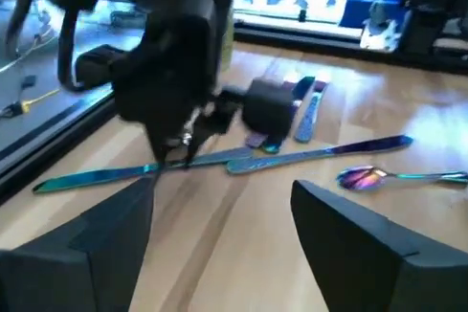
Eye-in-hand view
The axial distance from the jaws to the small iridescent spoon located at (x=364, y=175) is 18.5 cm.
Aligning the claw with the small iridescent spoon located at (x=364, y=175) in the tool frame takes 16.1 cm right and 8.2 cm down.
